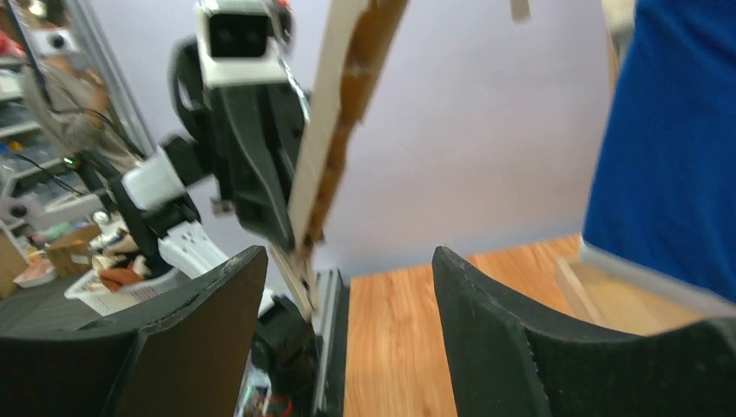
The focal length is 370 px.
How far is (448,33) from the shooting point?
2.159 feet

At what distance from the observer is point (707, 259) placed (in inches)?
8.27

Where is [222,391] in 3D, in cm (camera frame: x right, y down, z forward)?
(-3.9, 5.1, 10.2)

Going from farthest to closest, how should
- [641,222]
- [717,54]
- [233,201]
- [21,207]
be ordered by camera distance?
[21,207] → [233,201] → [641,222] → [717,54]

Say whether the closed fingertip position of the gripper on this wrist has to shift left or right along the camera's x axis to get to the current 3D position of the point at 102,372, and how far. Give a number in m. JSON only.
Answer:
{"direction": "left", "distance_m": 0.034}

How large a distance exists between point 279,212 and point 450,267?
13.3 cm

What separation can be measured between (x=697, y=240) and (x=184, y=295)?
0.850ft

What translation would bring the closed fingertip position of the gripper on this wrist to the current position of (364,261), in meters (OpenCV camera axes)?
(0.005, 0.107, 0.700)

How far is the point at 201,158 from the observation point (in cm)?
36.1

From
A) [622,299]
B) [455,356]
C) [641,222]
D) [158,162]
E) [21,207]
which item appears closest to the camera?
[455,356]

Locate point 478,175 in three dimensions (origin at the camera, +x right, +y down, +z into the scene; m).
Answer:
(0.233, -0.062, 0.761)

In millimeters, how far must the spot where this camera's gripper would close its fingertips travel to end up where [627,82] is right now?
169

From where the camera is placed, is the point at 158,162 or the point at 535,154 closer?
the point at 158,162

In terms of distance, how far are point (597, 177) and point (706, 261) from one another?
76mm

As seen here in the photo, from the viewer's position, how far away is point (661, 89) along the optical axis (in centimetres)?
18.7

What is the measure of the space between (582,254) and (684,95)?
110 millimetres

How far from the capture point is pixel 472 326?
0.305ft

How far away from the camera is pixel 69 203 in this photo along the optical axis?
2.334ft

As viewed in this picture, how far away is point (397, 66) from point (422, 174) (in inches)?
8.46

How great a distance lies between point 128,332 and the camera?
2.56 inches

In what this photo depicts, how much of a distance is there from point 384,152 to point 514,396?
694mm

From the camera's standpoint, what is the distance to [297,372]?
535mm

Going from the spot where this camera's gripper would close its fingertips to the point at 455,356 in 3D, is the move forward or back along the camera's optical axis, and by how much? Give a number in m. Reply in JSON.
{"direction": "back", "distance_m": 0.039}

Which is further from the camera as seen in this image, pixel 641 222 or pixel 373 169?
pixel 373 169

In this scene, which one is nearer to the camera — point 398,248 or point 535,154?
point 535,154

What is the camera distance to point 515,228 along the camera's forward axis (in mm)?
804

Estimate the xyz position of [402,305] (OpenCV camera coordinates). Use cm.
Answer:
(7.0, 18.4, 69.4)
